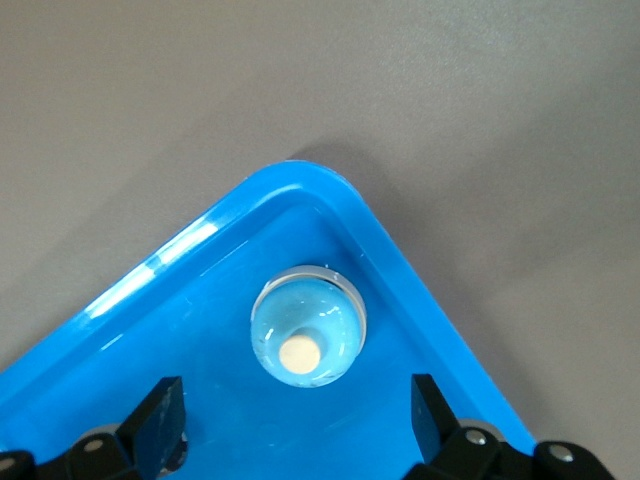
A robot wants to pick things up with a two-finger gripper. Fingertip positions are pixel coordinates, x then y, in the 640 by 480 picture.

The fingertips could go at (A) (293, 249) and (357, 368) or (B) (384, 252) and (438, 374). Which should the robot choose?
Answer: A

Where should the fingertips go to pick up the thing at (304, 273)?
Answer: [[236, 294], [384, 340]]

